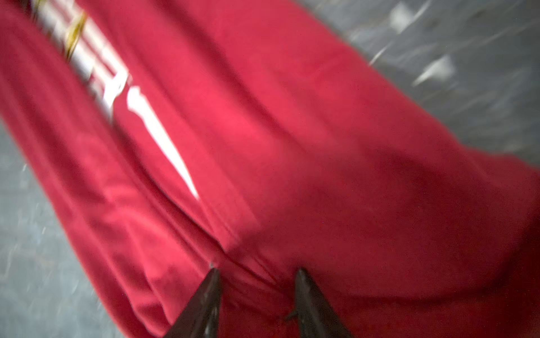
### Compare point (470,85) with point (130,203): which one is closer to the camera?
point (470,85)

### Guess how far point (229,215) is from the lens. (Unit: mm)
99

### farther from camera: point (318,54) or point (37,265)?
point (37,265)

### What distance separates point (37,265) from point (130,203)? (Unit: mm)
168

### From the camera, how far is point (446,141)? (Unit: mm)
74

### Range to point (330,214)? (Unit: mm)
88

### I'm wondering how far point (446,141) is from point (229,215). (Unit: mm)
98

